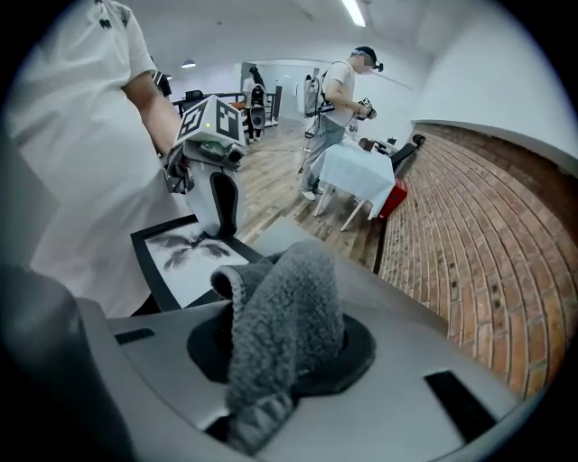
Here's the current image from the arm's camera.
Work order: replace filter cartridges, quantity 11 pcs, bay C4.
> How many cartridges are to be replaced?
The work order calls for 11 pcs.
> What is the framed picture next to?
The framed picture is next to a person in a white shirt.
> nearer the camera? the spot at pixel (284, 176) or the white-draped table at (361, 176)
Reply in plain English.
Of the spot at pixel (284, 176) and the white-draped table at (361, 176), the lower depth value goes to the white-draped table at (361, 176).
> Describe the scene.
A gripper camera looks out over a grey cloth in a bright room with a wooden floor and a brick wall. On the left, a person in white holds a device with black-and-white markers near a framed picture. Further back, someone in a dark cap stands by a table with a pale cover.
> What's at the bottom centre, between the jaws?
A grey fuzzy cloth.
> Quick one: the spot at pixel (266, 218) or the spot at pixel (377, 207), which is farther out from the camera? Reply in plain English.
Comparing how far the spot at pixel (377, 207) and the spot at pixel (266, 218) are from the camera, the farther is the spot at pixel (266, 218).
